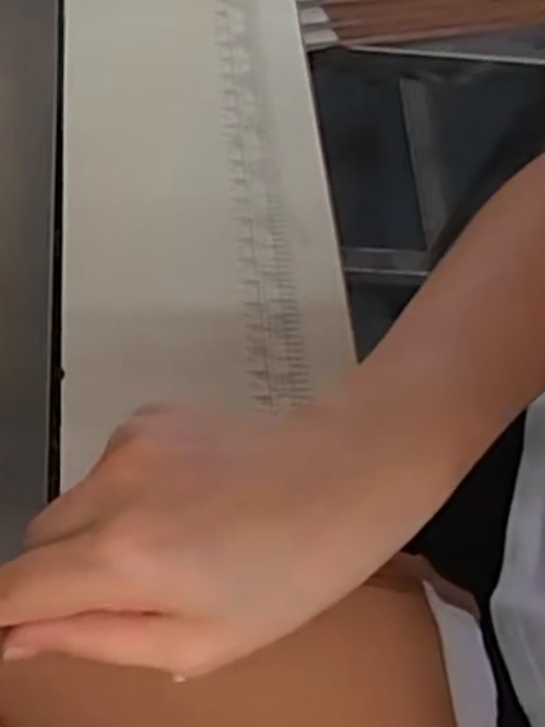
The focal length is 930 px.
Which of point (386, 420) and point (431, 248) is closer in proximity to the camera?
point (386, 420)

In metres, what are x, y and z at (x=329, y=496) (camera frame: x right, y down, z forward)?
(0.016, 0.037, 0.272)

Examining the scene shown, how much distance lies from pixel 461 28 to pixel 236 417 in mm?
631

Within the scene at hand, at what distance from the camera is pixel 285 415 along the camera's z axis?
0.284 meters

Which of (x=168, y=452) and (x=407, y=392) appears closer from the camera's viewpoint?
(x=168, y=452)

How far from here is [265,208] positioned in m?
0.390

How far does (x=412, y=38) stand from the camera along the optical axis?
2.579 feet

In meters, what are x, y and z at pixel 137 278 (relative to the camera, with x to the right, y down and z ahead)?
(-0.053, -0.033, 0.364)

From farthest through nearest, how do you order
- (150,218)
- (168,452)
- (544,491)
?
1. (544,491)
2. (150,218)
3. (168,452)

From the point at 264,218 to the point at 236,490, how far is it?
0.159m

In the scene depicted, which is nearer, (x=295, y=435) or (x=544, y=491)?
(x=295, y=435)

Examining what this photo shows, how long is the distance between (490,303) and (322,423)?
0.294ft

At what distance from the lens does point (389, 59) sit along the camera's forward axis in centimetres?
79.6

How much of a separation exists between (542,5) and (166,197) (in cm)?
58.7

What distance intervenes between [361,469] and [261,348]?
9.1 cm

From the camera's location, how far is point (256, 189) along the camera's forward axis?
39.2 centimetres

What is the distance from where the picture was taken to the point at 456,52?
2.611 feet

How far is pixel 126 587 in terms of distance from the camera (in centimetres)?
24.8

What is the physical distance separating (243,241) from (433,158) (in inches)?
29.74

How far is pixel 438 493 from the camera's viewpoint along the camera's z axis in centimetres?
29.3

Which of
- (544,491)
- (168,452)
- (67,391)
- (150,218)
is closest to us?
(168,452)

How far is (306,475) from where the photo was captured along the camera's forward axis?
10.65 inches

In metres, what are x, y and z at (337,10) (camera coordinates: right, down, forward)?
(0.056, -0.303, 0.787)
